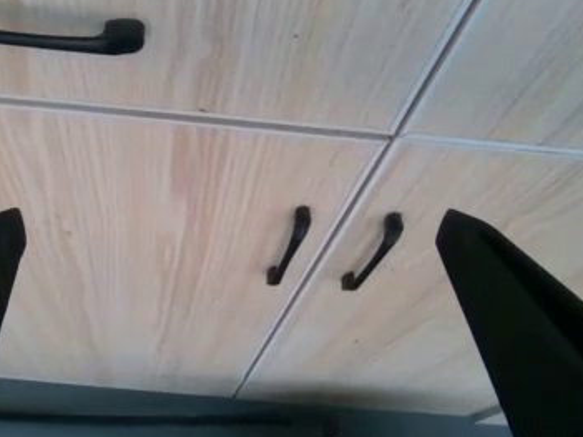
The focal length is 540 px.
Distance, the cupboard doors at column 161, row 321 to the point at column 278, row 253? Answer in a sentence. The Euclidean distance from the cupboard doors at column 161, row 321 to the point at column 278, row 253 measures 21.5 cm.
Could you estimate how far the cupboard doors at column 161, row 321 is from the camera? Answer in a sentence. The depth of the cupboard doors at column 161, row 321 is 62.2 cm.
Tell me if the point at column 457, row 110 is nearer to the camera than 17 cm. nope
